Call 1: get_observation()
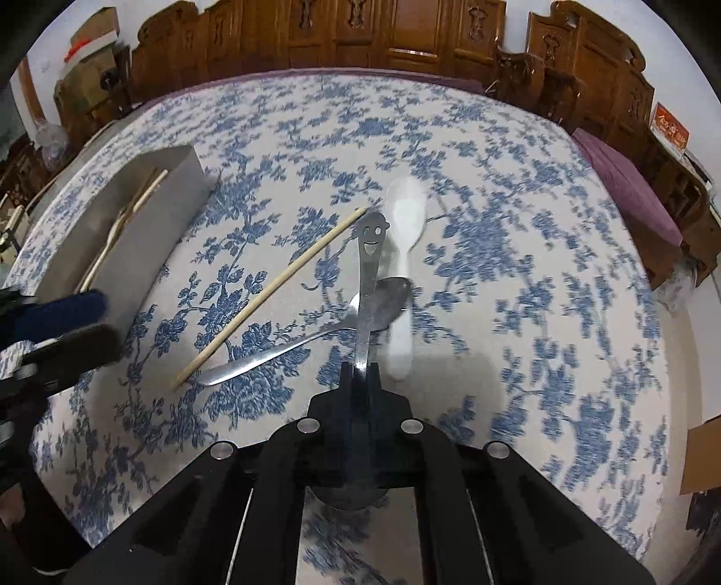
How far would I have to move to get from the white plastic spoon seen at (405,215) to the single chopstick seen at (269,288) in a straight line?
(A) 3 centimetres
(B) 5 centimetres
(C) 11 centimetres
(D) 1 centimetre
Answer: C
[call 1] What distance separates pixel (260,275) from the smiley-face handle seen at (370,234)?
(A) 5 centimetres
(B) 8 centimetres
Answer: B
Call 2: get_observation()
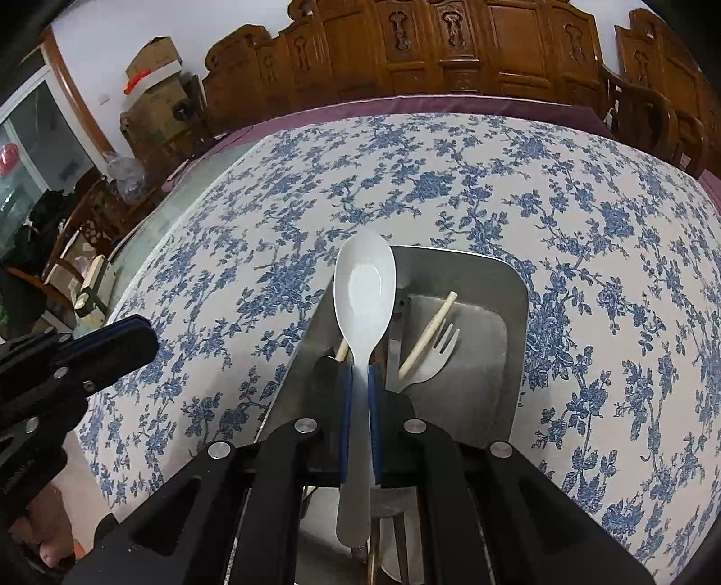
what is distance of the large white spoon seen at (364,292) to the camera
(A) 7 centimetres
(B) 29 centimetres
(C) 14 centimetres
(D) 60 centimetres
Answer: C
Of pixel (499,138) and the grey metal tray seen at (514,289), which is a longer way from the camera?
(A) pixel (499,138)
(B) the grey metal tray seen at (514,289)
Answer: A
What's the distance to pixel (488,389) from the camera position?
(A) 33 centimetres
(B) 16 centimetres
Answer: B
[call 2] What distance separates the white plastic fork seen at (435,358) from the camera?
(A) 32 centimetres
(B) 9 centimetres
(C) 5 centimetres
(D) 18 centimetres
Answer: D
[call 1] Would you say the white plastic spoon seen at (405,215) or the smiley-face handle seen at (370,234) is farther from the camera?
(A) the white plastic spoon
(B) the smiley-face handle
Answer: A
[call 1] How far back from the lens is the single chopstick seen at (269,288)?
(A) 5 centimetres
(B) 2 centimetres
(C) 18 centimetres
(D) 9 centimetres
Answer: C
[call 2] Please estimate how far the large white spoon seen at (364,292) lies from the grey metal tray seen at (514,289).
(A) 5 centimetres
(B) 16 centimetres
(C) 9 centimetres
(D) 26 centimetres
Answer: C
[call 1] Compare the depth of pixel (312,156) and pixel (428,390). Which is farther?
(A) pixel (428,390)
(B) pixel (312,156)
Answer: B
